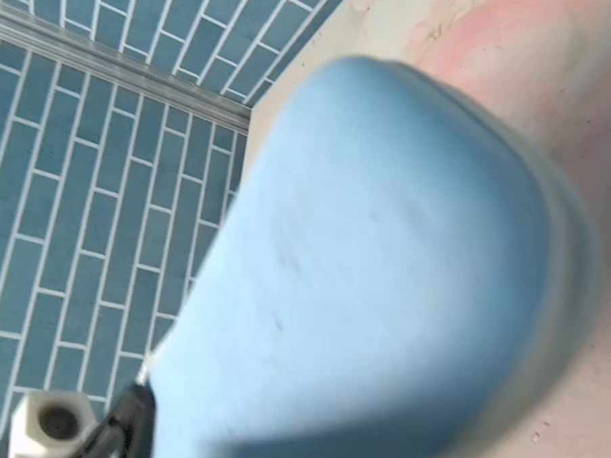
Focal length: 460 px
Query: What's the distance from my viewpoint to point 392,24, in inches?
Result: around 17.7 in
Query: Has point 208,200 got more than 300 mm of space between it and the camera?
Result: yes
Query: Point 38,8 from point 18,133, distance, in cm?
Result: around 16.6 cm
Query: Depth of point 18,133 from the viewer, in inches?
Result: around 25.5 in
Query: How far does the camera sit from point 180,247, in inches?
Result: around 28.5 in
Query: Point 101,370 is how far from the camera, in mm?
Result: around 625 mm
